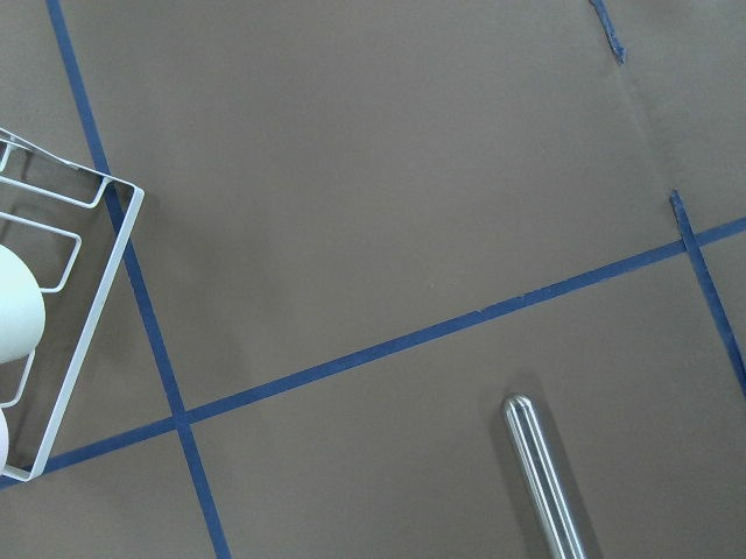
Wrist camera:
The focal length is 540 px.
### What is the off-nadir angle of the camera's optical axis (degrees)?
5°

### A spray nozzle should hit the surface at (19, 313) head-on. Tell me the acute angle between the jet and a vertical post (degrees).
67°

